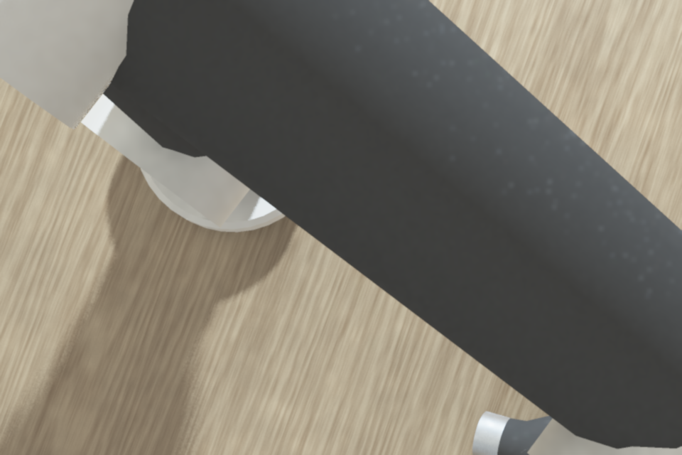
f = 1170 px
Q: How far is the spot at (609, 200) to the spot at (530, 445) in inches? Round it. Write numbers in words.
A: fifteen inches
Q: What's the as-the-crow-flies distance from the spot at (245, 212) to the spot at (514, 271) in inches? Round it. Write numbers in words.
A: seventeen inches
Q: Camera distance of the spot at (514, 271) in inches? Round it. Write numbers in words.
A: thirteen inches
